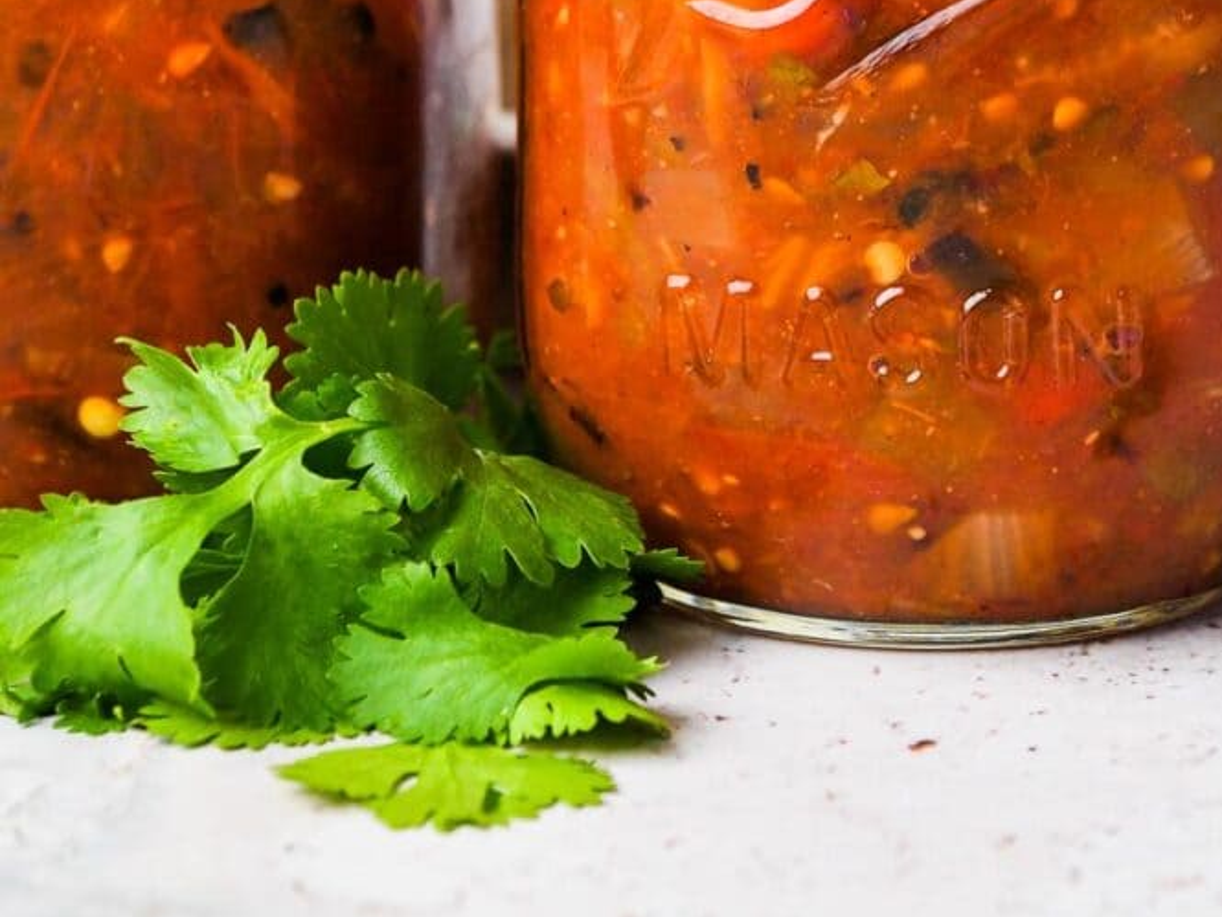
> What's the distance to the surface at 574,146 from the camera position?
52 cm.
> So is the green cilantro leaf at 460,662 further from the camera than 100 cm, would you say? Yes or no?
No.
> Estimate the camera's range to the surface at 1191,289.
51 cm.
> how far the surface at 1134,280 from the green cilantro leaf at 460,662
7 cm.
